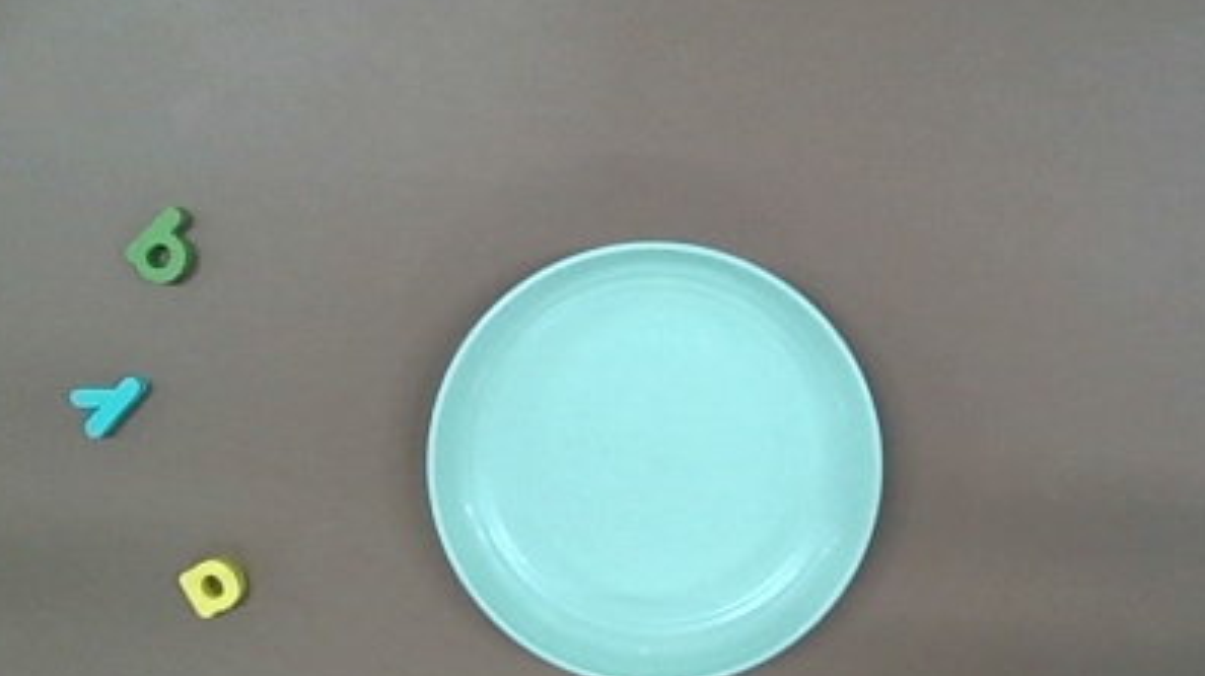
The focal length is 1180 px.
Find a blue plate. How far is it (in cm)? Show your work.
Location: (658, 446)
Endpoints: (430, 465), (880, 465)
Span in the image = 880 − 430 = 450 px
Actual span ≈ 19.8 cm
Distance from the camera = focal length × actual span ÷ span in the image = 1180 × 19.8 ÷ 450 = 51.9 cm
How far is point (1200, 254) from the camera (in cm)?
52.2
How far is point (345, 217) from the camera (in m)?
0.528
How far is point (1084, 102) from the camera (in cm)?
51.4
